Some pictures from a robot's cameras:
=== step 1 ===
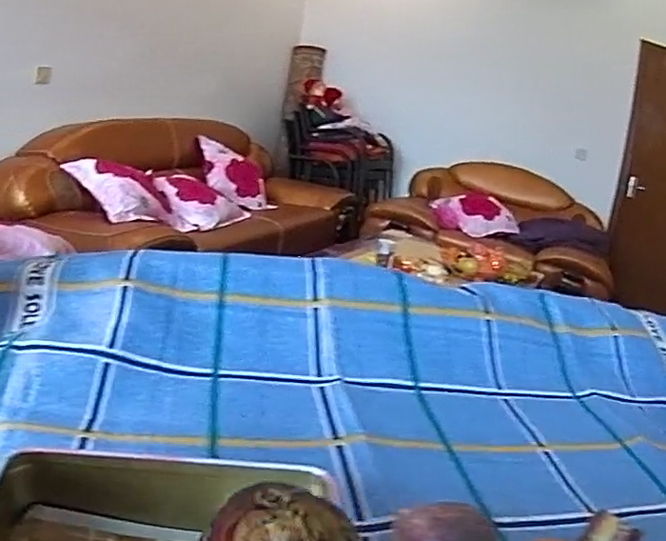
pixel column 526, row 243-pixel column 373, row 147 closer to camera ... pixel column 526, row 243
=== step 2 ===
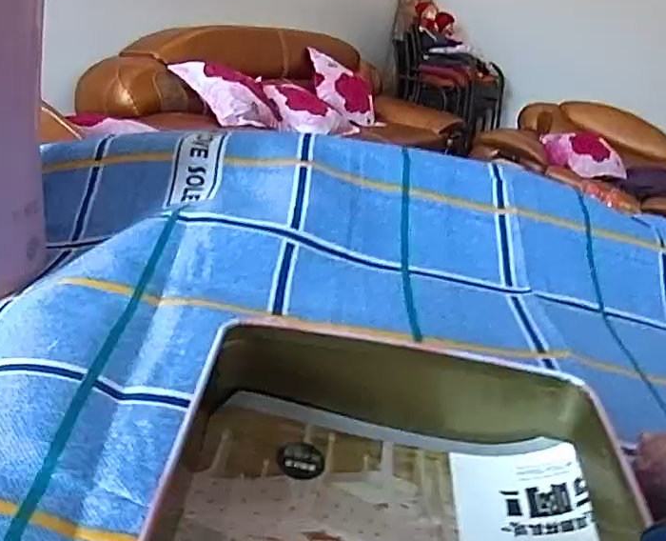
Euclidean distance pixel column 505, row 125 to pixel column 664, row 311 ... 13.4 ft
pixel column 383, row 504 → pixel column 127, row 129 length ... 4.6 ft
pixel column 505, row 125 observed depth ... 13.8 ft
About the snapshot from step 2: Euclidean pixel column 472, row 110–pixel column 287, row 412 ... 12.9 ft
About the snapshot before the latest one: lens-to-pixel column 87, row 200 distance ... 7.5 ft
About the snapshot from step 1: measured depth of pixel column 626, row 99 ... 12.6 ft
